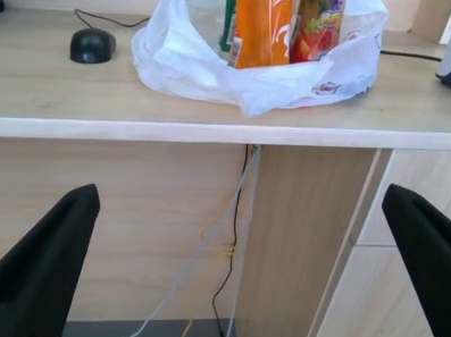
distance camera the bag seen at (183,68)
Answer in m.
0.315 meters
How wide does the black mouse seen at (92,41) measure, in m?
0.055 meters
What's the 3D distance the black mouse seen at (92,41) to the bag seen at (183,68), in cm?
21.5 centimeters
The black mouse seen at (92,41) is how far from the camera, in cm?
46.1 centimeters
